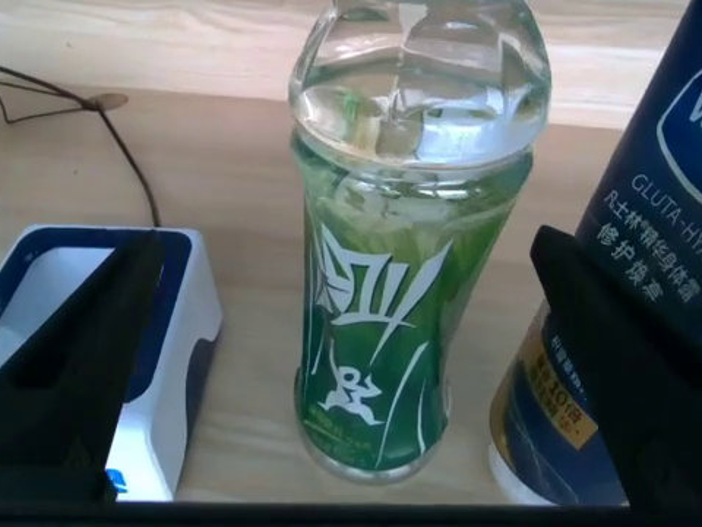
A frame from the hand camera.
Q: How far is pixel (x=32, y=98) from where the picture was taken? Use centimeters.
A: Around 50.5 centimeters.
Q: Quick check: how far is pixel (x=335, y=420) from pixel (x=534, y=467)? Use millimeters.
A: Around 76 millimeters.
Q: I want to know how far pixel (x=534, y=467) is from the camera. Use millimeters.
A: Around 182 millimeters.
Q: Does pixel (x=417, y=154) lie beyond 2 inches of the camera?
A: Yes.
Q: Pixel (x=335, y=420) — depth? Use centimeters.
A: Around 18.8 centimeters.
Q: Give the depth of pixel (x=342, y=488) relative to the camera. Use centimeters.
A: Around 22.2 centimeters.
